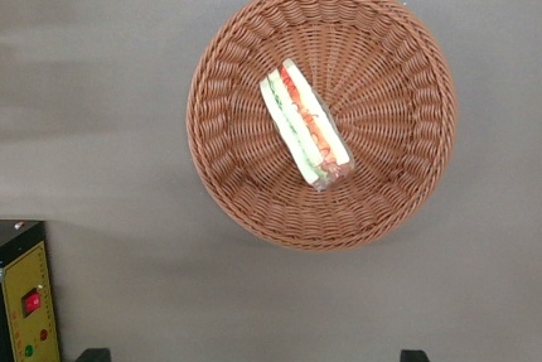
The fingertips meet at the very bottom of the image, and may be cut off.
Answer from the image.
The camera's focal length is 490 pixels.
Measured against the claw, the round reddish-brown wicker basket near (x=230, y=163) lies left.
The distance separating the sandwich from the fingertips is 355 millimeters.
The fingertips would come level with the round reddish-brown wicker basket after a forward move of 426 millimeters.
